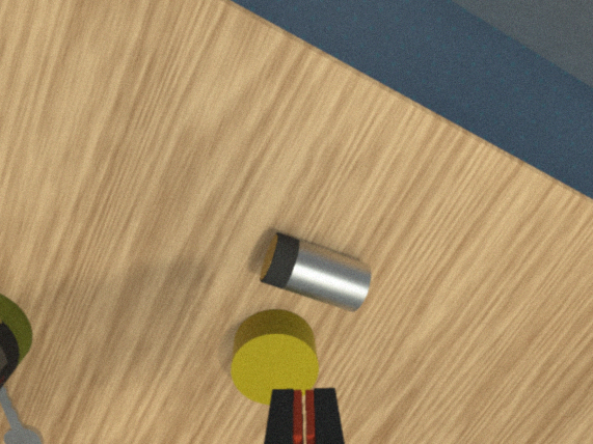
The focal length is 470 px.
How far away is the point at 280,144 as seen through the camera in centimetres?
22.4

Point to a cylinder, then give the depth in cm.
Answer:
(273,355), 24.0 cm

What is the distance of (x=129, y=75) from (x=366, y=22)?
980mm

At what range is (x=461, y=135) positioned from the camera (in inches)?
8.97

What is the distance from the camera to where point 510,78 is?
1.141 meters

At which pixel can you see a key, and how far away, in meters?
(18,428), 0.273 meters

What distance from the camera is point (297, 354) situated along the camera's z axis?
24.1cm

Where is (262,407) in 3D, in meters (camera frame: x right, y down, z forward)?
(-0.021, 0.112, 0.282)

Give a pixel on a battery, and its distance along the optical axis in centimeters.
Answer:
(316, 273), 22.2 centimeters

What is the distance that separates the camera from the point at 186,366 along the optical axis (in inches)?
10.54

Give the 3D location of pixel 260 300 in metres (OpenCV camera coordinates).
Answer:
(-0.020, 0.043, 0.255)

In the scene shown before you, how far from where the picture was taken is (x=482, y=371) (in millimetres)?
281

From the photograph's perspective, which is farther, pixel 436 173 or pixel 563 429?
pixel 563 429

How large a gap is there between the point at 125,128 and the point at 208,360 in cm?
13.5

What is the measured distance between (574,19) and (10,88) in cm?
87.6

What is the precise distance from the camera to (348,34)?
1086 mm

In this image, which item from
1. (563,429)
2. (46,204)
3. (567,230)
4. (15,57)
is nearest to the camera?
(15,57)

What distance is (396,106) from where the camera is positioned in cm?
22.1

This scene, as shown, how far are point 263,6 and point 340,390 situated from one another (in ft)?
3.190

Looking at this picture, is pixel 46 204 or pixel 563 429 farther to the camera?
pixel 563 429
